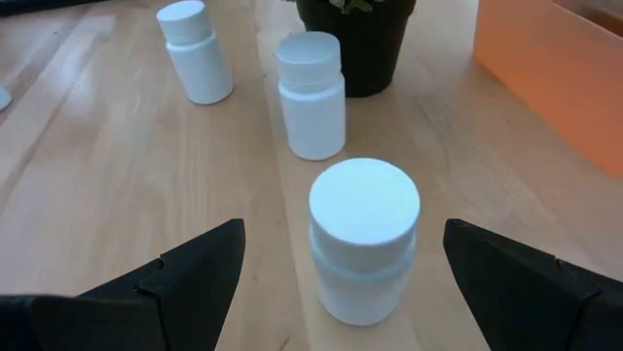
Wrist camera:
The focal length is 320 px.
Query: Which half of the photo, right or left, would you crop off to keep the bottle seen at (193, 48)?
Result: Right
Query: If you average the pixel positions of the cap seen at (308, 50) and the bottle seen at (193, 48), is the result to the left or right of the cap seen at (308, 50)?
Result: Left
